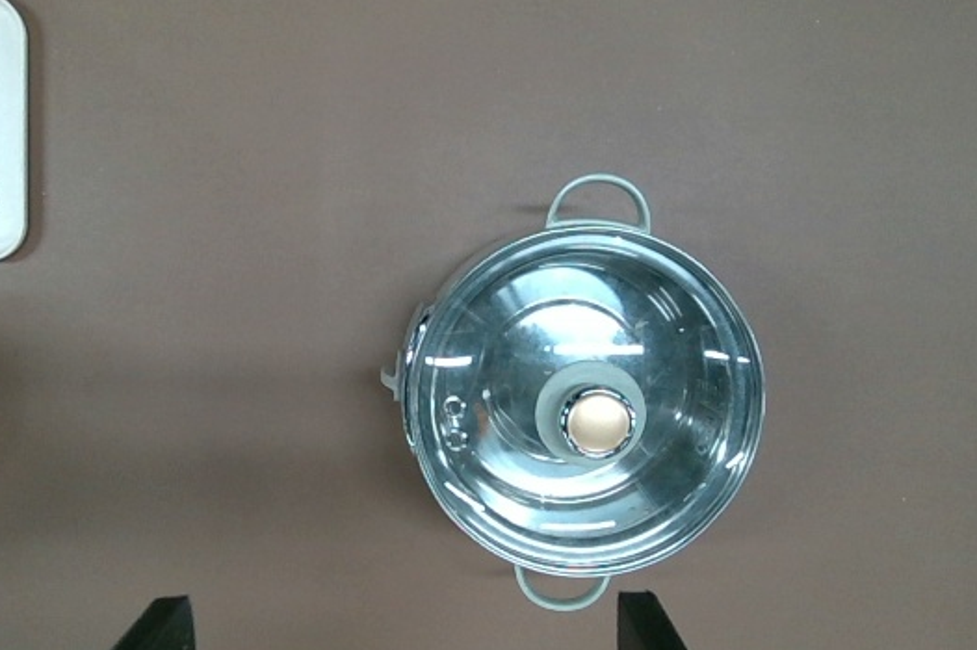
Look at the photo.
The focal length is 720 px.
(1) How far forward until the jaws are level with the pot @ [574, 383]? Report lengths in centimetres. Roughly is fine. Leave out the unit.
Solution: 28
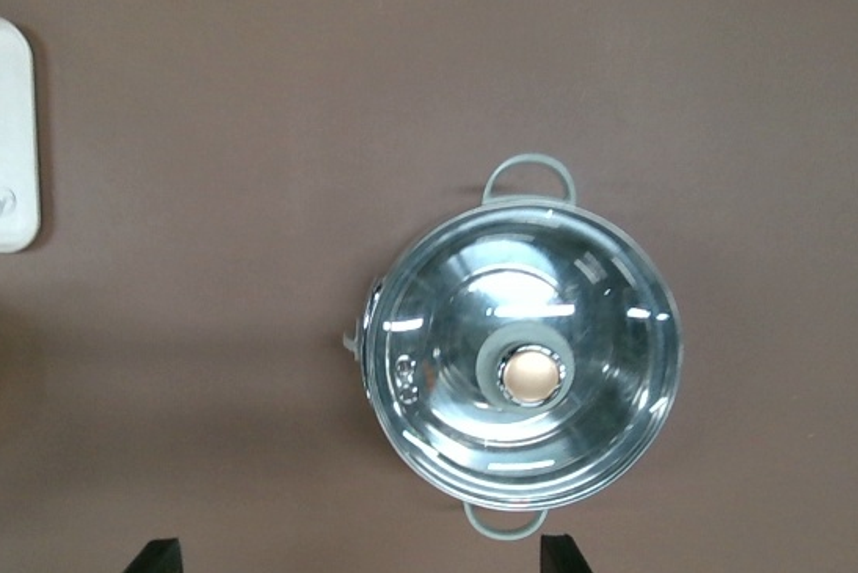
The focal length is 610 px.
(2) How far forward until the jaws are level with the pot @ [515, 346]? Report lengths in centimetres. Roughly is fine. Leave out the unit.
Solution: 26
